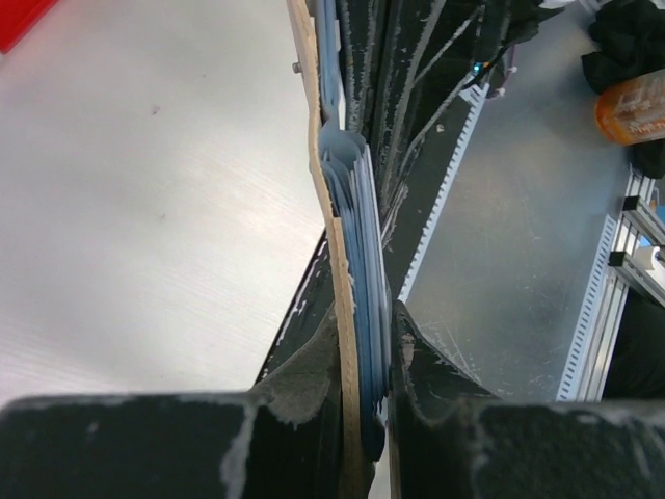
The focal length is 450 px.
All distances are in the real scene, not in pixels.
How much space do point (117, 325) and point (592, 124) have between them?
2.469ft

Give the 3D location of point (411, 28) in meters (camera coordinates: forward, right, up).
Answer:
(0.117, 0.021, 0.058)

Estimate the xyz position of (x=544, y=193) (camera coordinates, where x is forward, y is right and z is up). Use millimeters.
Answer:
(655, 323, 85)

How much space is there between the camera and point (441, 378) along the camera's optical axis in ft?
0.264

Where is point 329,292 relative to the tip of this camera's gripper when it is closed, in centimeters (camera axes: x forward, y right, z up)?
(33.1, -1.4, -2.7)

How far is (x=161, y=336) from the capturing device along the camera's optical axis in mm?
402

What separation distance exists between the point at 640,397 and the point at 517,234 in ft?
1.505

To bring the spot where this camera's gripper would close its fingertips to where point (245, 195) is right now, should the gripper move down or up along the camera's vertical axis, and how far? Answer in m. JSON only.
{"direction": "up", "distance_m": 0.070}

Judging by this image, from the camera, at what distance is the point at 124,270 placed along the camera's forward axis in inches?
15.32

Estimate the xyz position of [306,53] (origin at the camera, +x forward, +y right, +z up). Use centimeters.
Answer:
(10.4, -0.6, 4.5)

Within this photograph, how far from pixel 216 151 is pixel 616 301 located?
714mm

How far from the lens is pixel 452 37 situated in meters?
0.146

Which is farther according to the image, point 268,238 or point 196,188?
point 268,238

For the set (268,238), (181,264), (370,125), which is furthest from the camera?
(268,238)

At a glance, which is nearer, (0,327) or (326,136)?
(326,136)

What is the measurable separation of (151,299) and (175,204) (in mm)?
85

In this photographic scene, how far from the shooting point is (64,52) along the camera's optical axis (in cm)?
37.2

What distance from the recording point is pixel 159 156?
0.403 meters

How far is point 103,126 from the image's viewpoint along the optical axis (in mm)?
383

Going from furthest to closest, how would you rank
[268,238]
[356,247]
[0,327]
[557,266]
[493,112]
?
[557,266] → [493,112] → [268,238] → [0,327] → [356,247]

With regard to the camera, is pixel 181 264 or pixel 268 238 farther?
pixel 268 238

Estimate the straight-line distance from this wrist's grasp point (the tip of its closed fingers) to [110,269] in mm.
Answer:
304

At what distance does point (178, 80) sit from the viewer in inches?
16.17

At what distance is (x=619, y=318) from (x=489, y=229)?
37.1 centimetres

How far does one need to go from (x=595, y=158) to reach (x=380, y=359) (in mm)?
786

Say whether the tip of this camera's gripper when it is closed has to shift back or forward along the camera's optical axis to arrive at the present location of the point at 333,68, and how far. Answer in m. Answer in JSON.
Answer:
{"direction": "back", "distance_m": 0.048}

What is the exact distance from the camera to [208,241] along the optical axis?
1.381 ft
